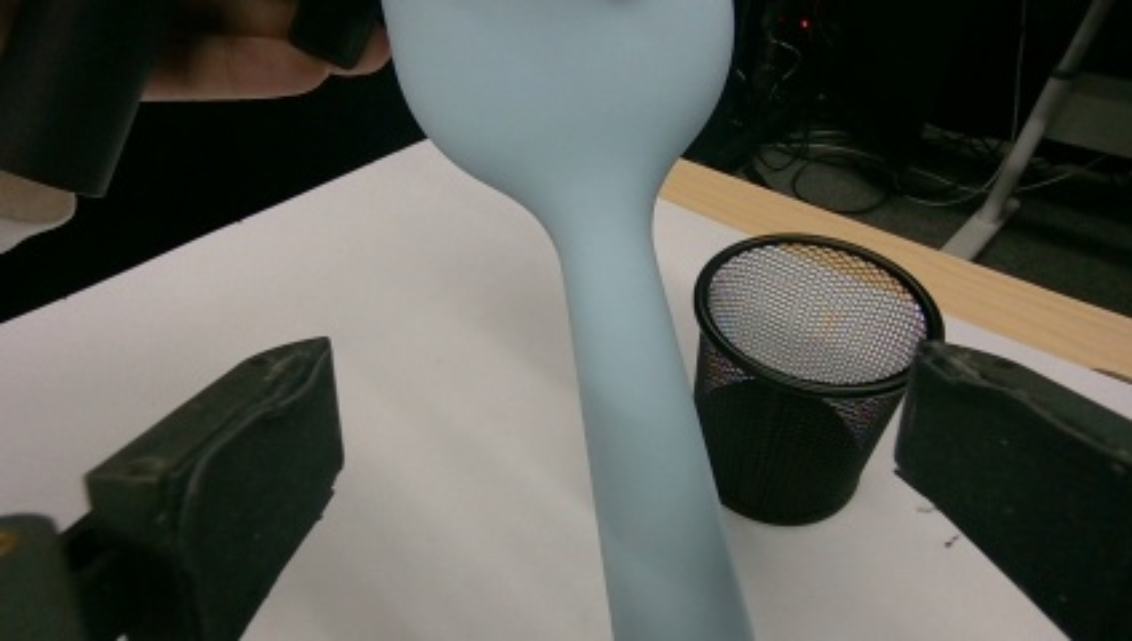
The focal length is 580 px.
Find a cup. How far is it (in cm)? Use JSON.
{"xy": [815, 313], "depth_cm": 26.8}
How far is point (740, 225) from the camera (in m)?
0.465
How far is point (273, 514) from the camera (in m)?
0.067
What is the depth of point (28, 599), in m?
0.045
